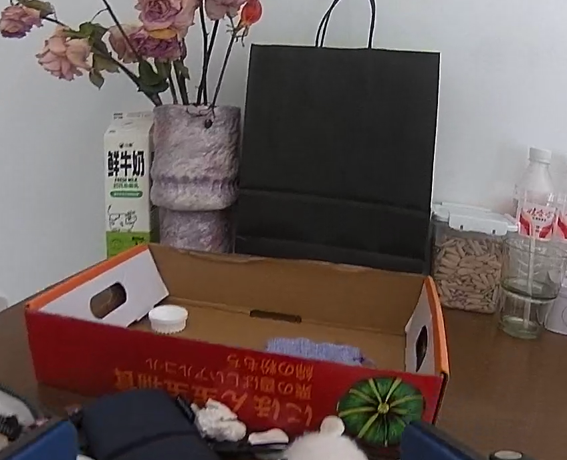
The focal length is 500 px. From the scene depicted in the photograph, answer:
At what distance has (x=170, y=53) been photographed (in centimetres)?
57.3

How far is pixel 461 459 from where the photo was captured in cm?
9.4

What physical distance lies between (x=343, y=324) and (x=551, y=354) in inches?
9.59

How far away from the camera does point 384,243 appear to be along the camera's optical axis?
2.012 feet

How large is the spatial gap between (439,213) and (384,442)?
356 millimetres

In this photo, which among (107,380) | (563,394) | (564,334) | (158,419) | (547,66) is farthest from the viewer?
(547,66)

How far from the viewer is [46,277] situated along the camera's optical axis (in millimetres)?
899

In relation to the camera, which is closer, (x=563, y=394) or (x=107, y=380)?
(x=107, y=380)

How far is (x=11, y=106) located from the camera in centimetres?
84.9

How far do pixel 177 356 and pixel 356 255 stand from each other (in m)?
0.35

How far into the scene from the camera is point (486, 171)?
66.8cm

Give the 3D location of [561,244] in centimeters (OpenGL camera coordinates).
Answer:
(38.1, -0.7, -60.6)

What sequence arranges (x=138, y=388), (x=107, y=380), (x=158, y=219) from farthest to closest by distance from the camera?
(x=158, y=219)
(x=107, y=380)
(x=138, y=388)

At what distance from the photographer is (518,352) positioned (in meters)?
0.49

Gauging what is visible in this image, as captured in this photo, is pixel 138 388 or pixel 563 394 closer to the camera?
pixel 138 388

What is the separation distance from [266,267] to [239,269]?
3.1 cm

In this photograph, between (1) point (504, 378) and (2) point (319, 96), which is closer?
(1) point (504, 378)

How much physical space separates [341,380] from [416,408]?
0.174ft

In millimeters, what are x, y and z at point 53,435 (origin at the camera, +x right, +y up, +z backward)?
(-55, -48, -103)

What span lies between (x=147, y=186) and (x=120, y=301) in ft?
0.85

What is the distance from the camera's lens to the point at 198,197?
0.66m

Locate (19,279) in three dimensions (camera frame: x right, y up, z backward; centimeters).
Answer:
(-54.2, -8.9, -92.2)

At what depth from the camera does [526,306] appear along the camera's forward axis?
0.53m
